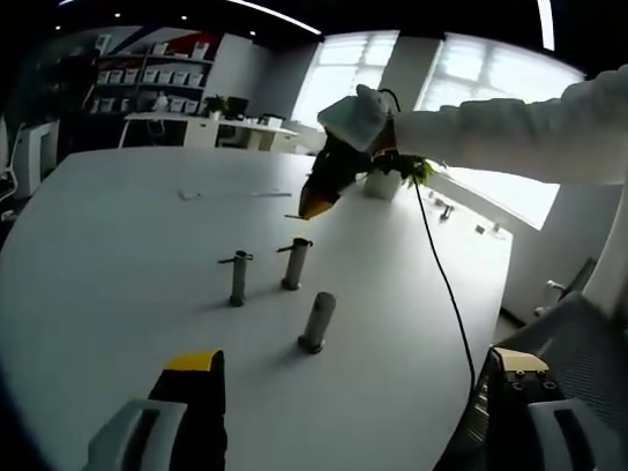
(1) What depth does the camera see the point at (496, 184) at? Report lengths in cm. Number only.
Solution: 183
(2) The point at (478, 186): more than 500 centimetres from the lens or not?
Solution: No.
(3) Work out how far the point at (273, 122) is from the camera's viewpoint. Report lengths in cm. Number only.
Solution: 369
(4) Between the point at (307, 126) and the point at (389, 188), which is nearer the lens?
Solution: point at (389, 188)
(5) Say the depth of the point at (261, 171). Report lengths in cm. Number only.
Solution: 80
